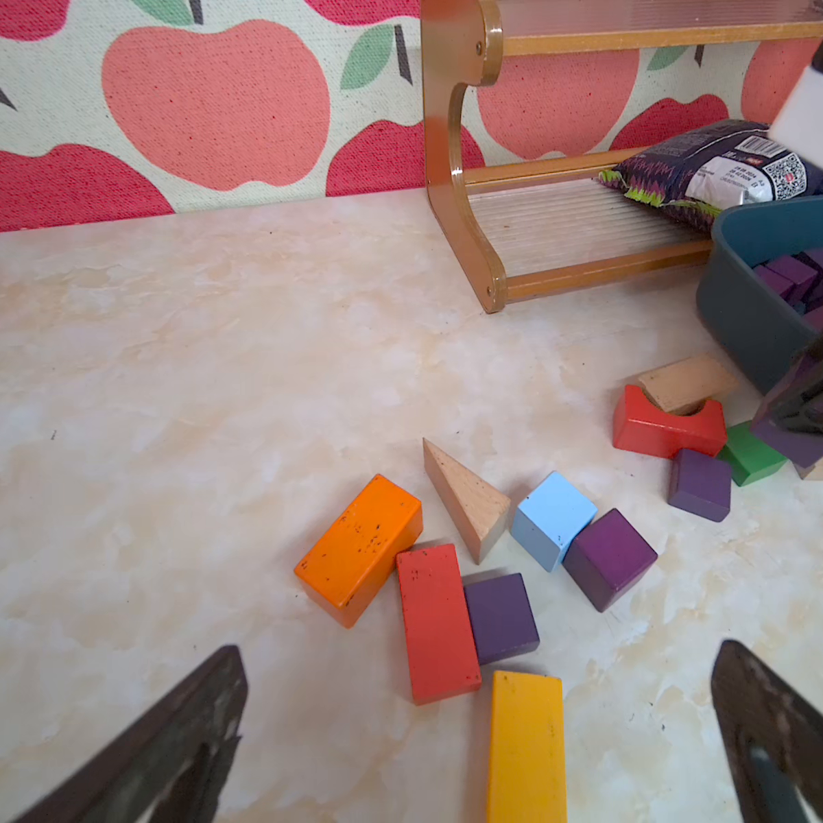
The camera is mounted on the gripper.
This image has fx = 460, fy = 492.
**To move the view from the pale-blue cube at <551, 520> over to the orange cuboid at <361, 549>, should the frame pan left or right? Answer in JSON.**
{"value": "left"}

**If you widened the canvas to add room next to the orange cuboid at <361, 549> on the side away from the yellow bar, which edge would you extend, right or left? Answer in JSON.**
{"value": "left"}

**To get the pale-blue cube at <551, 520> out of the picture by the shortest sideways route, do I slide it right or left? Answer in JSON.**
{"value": "right"}

